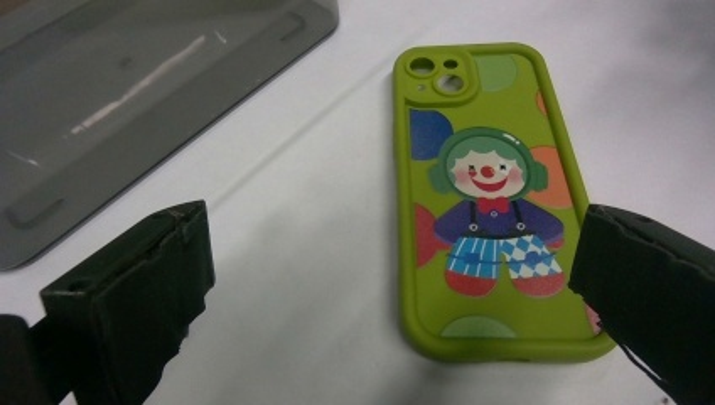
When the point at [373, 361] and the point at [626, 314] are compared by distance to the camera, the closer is the point at [626, 314].
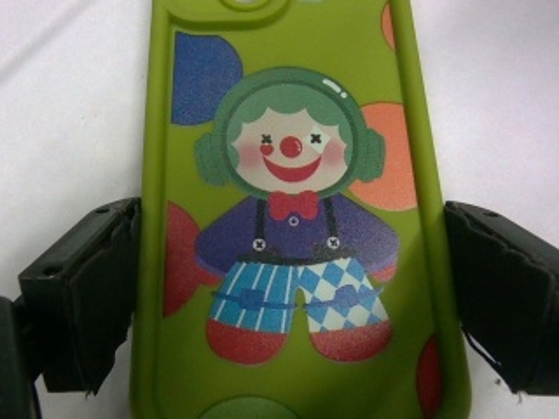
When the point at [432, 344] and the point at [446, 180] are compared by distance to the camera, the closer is the point at [432, 344].
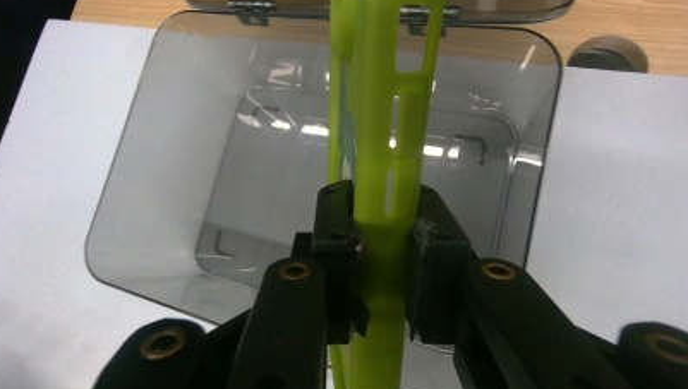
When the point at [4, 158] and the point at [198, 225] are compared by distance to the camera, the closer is the point at [198, 225].
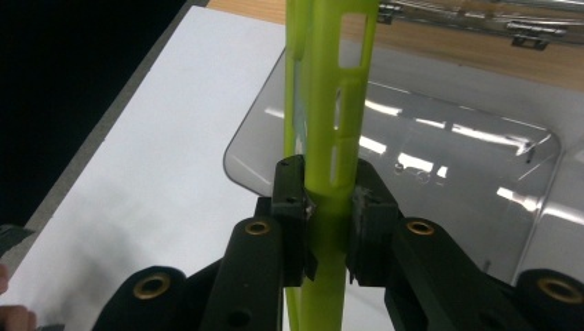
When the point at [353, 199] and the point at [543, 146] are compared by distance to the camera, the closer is the point at [353, 199].
